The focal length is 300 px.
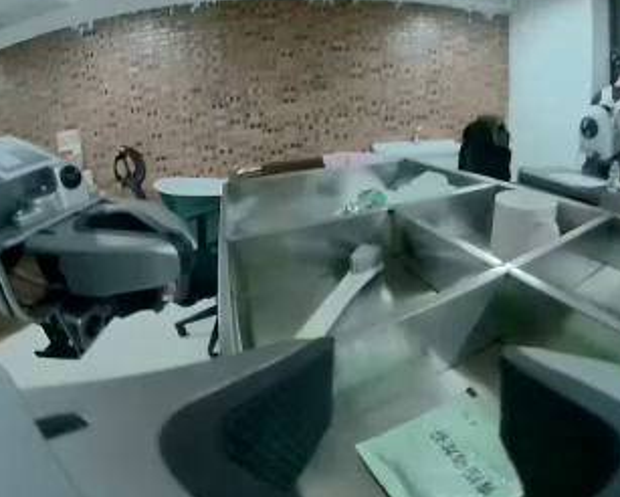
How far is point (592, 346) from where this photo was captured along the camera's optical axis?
157 mm

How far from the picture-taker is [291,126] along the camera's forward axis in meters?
3.230

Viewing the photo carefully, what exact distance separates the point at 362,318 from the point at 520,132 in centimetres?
346.2

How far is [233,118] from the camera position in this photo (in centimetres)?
324.4

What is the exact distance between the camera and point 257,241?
1.298ft

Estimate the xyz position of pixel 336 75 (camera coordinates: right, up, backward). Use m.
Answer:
(0.187, 1.783, -2.920)

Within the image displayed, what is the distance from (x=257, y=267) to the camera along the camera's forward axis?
41.0 centimetres

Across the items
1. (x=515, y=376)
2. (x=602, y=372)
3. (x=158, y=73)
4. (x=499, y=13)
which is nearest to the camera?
(x=602, y=372)

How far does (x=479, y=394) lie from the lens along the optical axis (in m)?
0.218

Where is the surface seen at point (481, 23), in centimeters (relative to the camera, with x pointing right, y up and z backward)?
(172.9, 247.5, -241.2)

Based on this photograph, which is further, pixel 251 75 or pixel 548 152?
pixel 251 75

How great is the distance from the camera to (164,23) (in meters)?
2.837

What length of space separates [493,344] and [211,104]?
140.96 inches

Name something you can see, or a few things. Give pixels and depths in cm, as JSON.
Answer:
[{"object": "pale green sachet", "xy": [441, 475], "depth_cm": 17.2}]

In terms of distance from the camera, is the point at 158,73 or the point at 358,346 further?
the point at 158,73

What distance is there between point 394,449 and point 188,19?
386.4 centimetres

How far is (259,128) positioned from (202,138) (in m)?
0.654

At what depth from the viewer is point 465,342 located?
0.248 m
